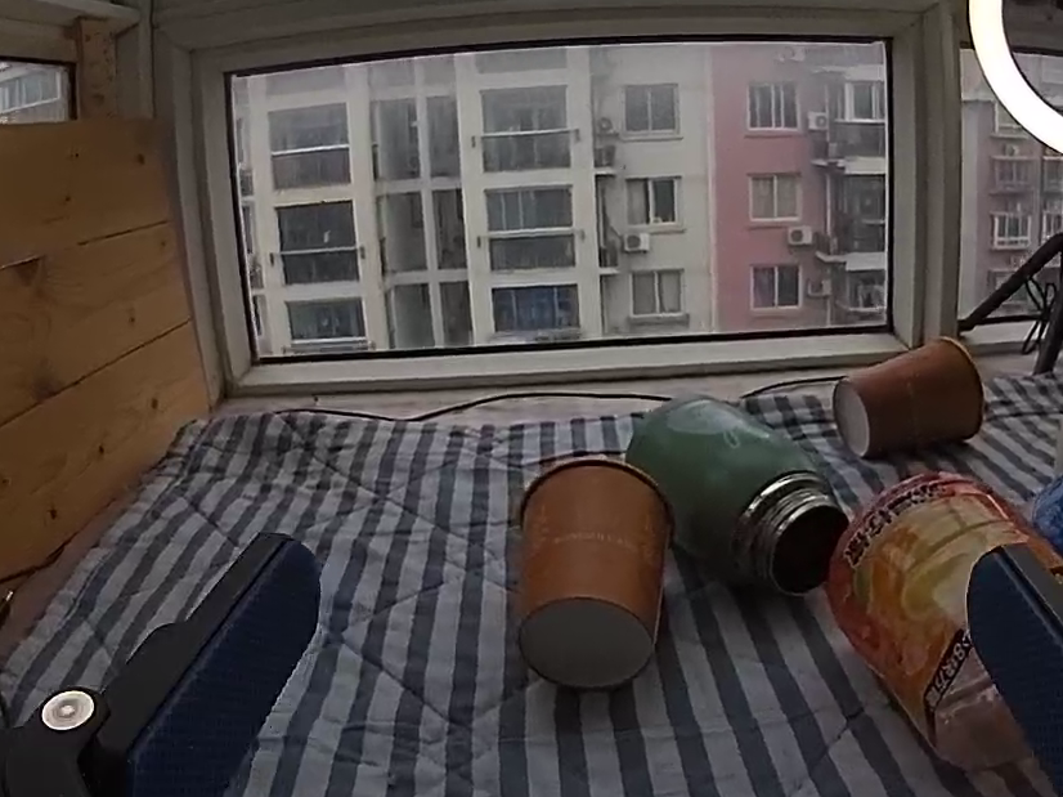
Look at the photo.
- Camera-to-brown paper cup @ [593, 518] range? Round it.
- About 32 centimetres.
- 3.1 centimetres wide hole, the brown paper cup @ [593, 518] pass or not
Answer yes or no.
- No.
